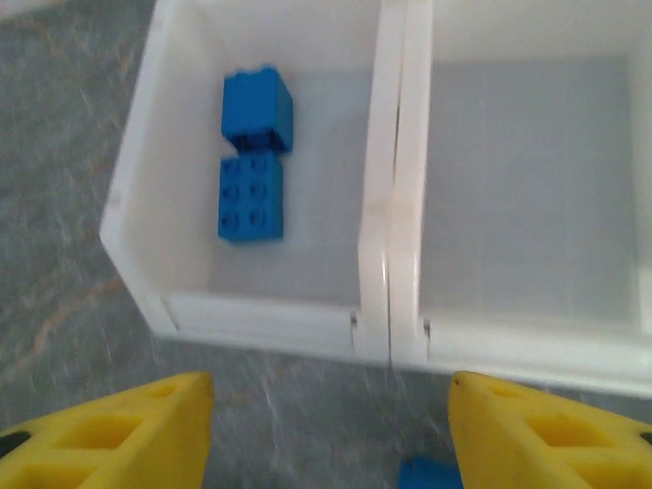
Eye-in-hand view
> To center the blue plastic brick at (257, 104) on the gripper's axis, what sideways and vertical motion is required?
To center the blue plastic brick at (257, 104) on the tool axis, the gripper moves 4.1 centimetres to the left and 4.4 centimetres up.
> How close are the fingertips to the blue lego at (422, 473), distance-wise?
The fingertips are 10.3 centimetres from the blue lego at (422, 473).
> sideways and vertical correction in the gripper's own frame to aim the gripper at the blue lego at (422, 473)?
The alignment correction needed for the blue lego at (422, 473) in the gripper's frame is 3.8 centimetres to the right and 8.8 centimetres down.
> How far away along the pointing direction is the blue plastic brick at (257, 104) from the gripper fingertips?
The blue plastic brick at (257, 104) is 16.1 centimetres ahead.
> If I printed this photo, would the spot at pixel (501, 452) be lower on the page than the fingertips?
Yes.
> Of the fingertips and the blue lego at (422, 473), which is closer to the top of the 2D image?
The fingertips are nearer the top of the 2D image than the blue lego at (422, 473).
